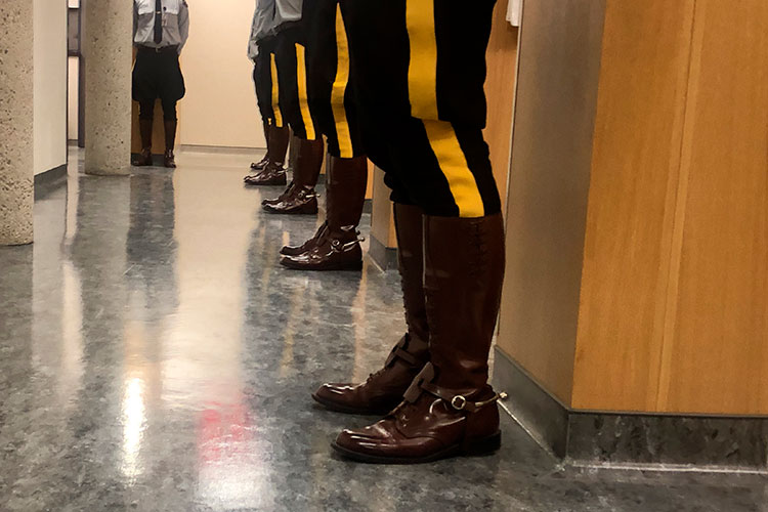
At full length, the brown leather riding boot at column 454, row 353 measures close to 0.5 m.
Looking through the camera, the brown leather riding boot at column 454, row 353 is about 2.5 m away.
